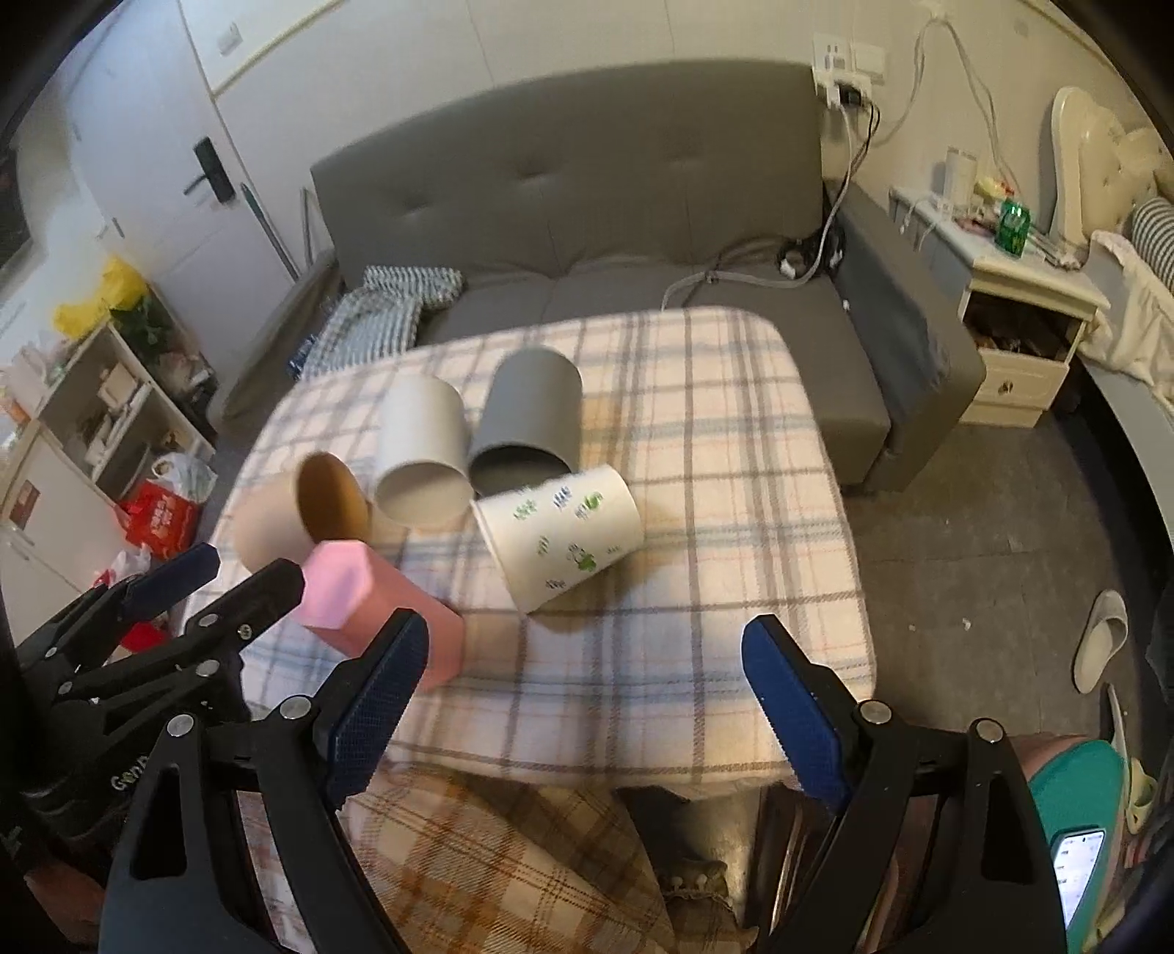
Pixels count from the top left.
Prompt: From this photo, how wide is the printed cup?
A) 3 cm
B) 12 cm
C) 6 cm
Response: C)

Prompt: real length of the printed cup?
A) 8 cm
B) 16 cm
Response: A)

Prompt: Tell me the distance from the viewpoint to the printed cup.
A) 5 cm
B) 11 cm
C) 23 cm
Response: C)

